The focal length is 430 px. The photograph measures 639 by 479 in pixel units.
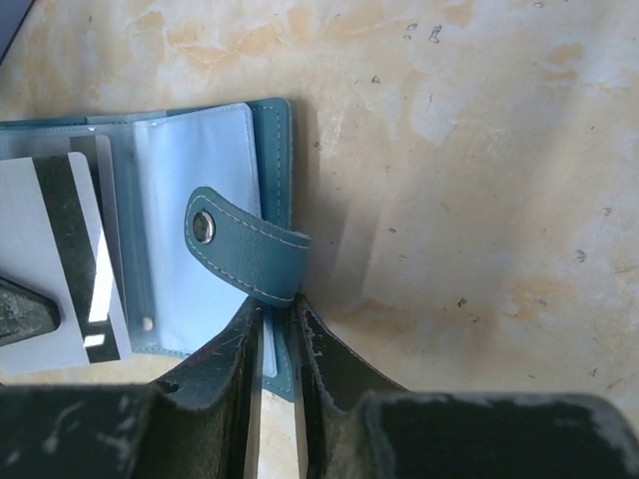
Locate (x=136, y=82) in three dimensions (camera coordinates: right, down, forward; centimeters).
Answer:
(-7.3, -6.3, 16.7)

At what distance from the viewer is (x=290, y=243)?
0.13 metres

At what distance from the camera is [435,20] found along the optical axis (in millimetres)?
114

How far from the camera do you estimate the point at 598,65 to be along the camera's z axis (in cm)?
10.1

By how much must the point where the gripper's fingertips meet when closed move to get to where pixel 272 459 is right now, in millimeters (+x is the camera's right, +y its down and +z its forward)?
(-5, 68, 26)

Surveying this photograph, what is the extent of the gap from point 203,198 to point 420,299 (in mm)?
72

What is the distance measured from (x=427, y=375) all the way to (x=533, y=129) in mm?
76

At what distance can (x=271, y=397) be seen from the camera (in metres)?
0.17

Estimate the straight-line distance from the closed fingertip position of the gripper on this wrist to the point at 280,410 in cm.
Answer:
4.9

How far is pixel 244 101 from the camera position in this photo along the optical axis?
146 mm

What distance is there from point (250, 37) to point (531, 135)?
90mm

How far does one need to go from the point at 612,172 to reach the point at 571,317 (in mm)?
37

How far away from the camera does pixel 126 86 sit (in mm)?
170

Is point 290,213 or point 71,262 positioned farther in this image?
point 71,262

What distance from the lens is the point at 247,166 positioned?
137 millimetres

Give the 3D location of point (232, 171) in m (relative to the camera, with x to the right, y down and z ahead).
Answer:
(-0.029, -0.023, 0.141)

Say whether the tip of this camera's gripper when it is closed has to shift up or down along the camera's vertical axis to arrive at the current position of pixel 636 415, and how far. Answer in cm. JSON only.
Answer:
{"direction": "down", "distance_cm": 2.2}

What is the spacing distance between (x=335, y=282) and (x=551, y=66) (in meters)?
0.08

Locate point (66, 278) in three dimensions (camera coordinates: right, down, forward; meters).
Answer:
(-0.100, 0.016, 0.163)

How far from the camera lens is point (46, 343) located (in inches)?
6.65

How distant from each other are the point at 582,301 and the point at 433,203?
4.4 centimetres

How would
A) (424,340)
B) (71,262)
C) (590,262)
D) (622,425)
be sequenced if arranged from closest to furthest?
(622,425) < (590,262) < (424,340) < (71,262)

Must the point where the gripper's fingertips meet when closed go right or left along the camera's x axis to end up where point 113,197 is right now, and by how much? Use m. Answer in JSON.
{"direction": "left", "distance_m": 0.069}

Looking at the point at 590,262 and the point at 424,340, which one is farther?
the point at 424,340

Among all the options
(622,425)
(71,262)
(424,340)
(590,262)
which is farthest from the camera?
(71,262)

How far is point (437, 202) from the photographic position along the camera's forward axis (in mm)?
123
